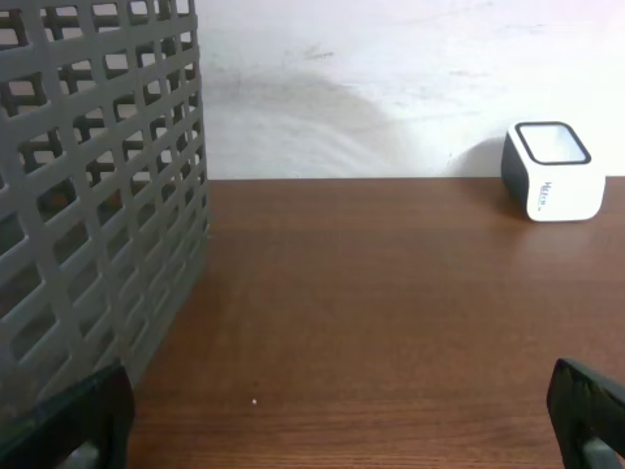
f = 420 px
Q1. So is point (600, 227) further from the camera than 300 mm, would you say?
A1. yes

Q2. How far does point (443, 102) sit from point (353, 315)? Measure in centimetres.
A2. 35.4 cm

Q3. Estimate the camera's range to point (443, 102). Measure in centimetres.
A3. 57.0 cm

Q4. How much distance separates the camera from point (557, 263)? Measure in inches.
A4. 16.4 in

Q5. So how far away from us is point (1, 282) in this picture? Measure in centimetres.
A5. 16.8 cm

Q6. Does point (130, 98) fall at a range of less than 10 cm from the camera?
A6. no

